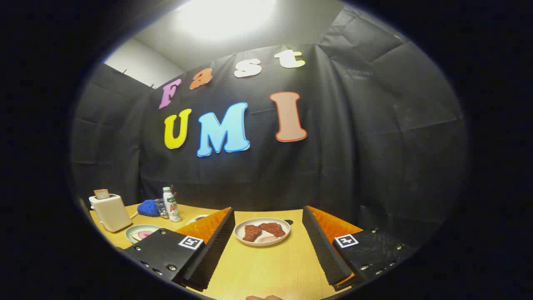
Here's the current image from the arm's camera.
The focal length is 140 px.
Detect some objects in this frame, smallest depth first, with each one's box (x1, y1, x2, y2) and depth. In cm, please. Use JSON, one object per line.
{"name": "brown meat piece", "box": [243, 225, 262, 242], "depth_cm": 40.6}
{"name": "white plate", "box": [234, 218, 291, 246], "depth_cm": 41.3}
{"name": "brown meat piece", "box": [259, 222, 286, 237], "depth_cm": 41.7}
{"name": "white bottle", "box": [163, 187, 182, 222], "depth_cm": 45.7}
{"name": "orange letter", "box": [270, 92, 307, 142], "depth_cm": 64.8}
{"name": "blue letter", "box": [197, 102, 250, 157], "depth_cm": 69.0}
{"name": "yellow letter", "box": [274, 50, 305, 68], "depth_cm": 69.4}
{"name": "yellow letter", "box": [164, 109, 192, 149], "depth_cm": 79.8}
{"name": "orange letter", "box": [189, 68, 213, 90], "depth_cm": 80.7}
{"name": "pink letter", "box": [159, 79, 181, 109], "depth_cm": 87.7}

